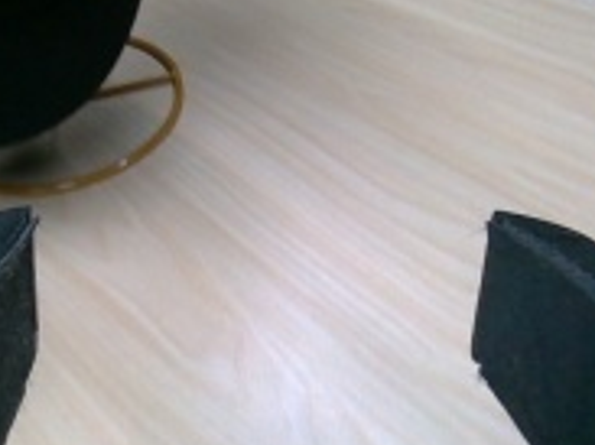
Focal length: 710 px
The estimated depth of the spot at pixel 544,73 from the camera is 41.9 centimeters.
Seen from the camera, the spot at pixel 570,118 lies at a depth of 39.3 centimeters.
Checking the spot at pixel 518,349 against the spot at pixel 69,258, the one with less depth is the spot at pixel 518,349.
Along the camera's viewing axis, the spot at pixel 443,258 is 33.3 centimeters out.
